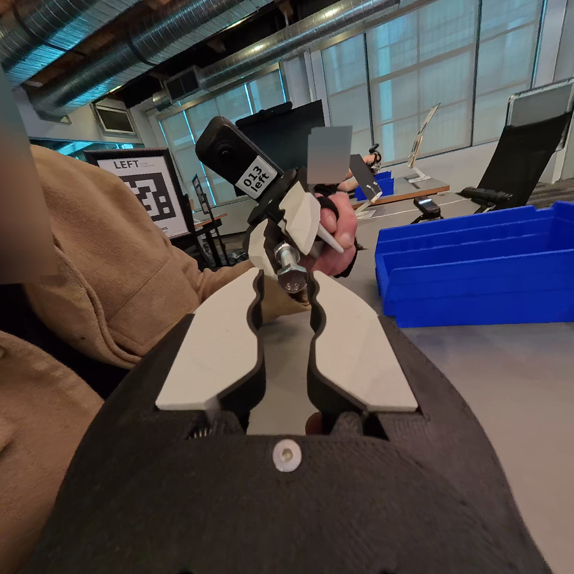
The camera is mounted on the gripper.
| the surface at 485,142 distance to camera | 397 cm. |
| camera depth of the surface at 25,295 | 22 cm. |
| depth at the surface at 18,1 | 233 cm. |
